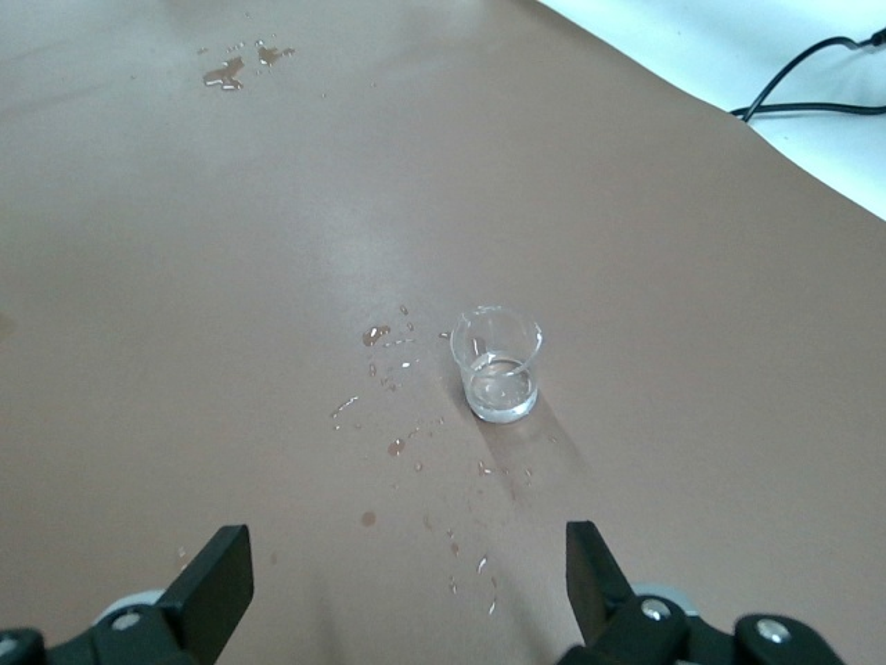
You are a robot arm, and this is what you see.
### What lateral correction lines the TCP up with the cup (millimetres)? Answer in a sentence.
It comes to 45 mm right.

### In the camera's picture, would you move the gripper up or down to point at the cup? Answer in a sentence.
Camera frame says up.

### I need the approach-axis distance from the fingertips to the cup. (in millimetres) Tell me briefly.
206 mm more.

